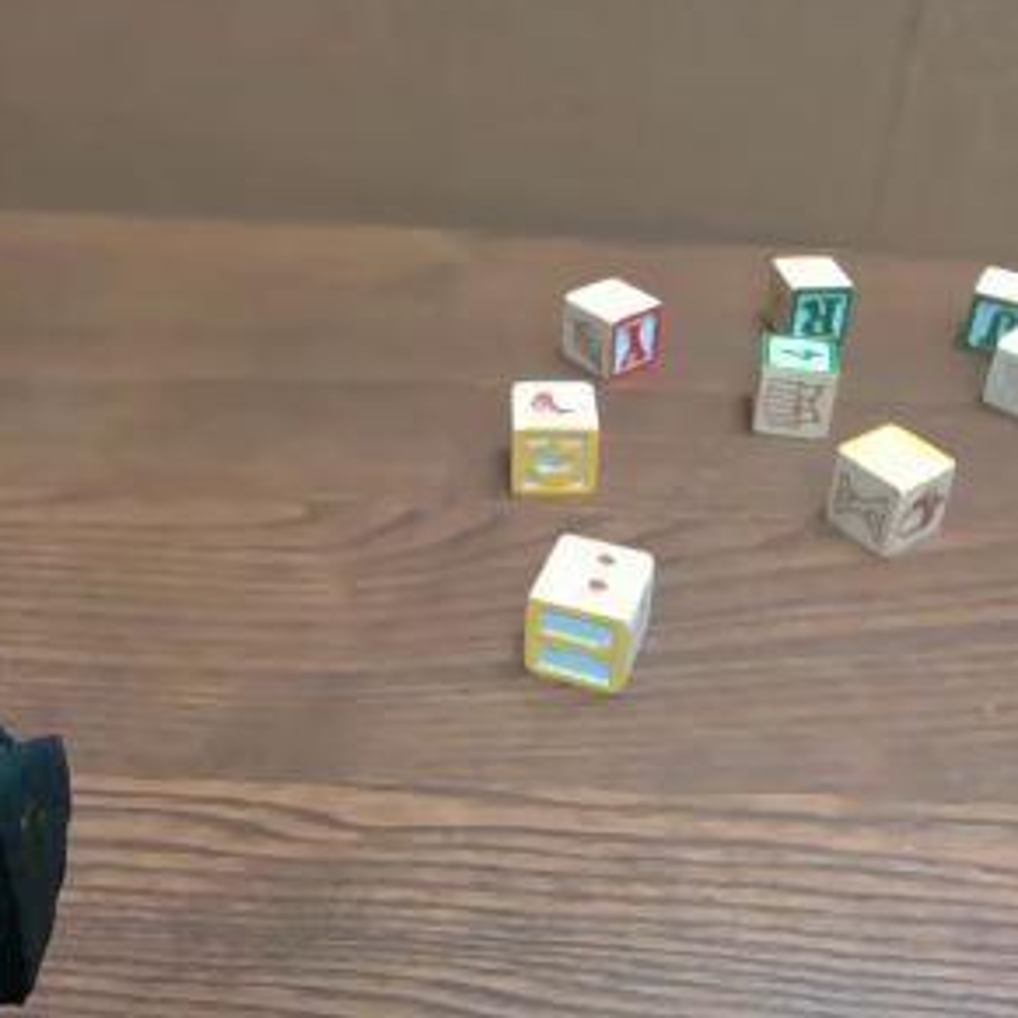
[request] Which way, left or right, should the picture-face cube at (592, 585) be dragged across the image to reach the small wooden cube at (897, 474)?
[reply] right
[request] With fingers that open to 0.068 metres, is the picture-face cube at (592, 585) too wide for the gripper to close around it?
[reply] nope
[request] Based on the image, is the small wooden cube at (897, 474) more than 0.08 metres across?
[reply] nope
